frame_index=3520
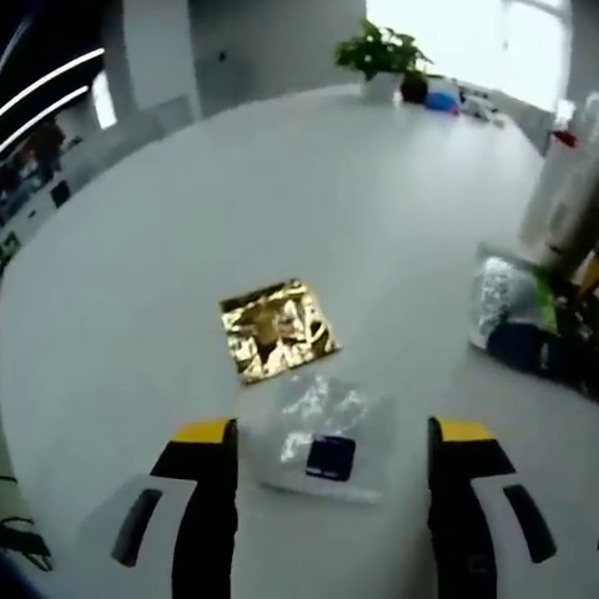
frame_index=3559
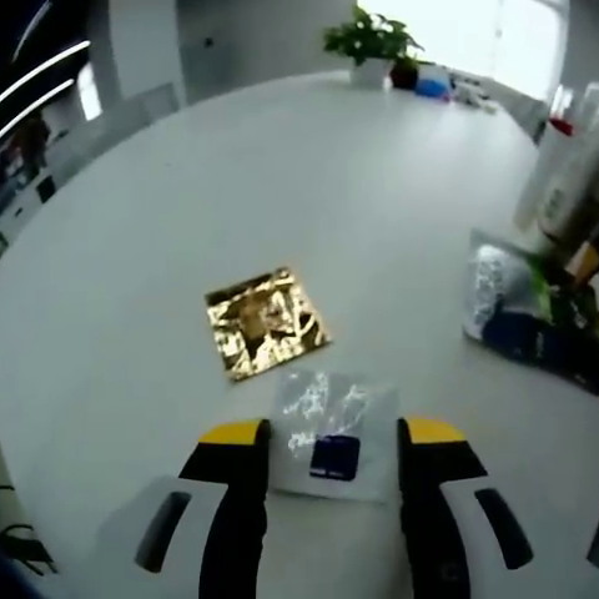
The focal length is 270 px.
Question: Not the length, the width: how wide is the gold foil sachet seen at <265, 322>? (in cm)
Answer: 6.3 centimeters.

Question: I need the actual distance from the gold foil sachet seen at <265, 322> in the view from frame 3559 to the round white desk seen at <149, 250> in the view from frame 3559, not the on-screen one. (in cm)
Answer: 14.5 centimeters.

